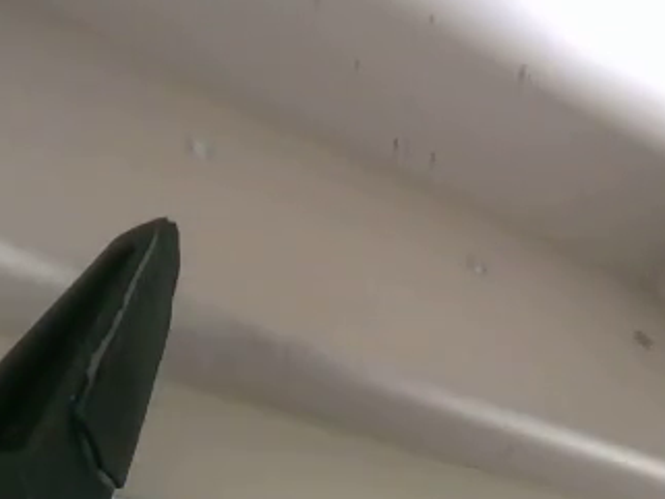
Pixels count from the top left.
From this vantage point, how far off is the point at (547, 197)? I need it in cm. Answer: Approximately 28.3 centimetres
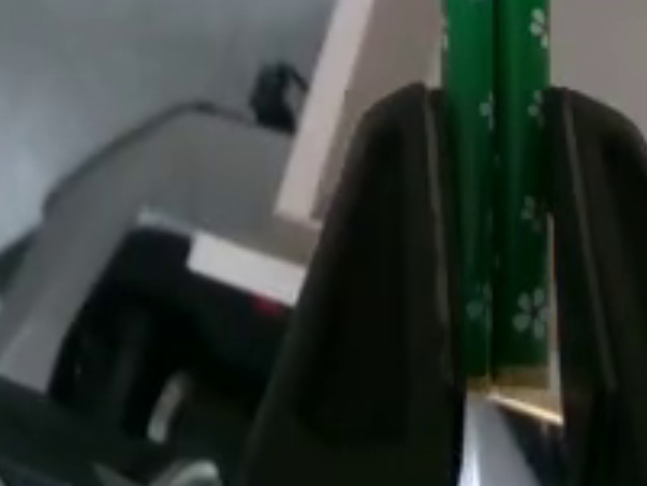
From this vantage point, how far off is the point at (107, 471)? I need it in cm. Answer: Approximately 45.3 centimetres
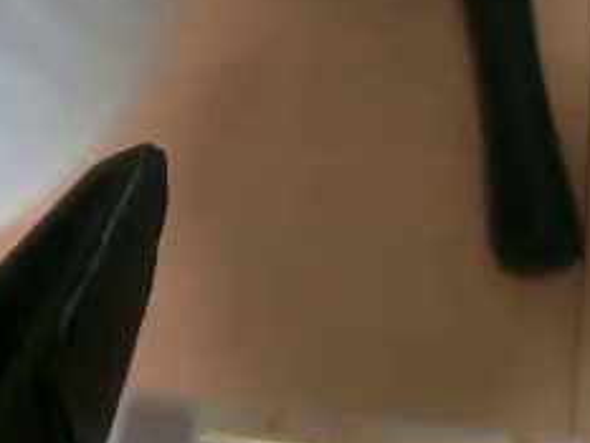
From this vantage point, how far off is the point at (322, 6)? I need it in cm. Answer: Approximately 22.3 centimetres
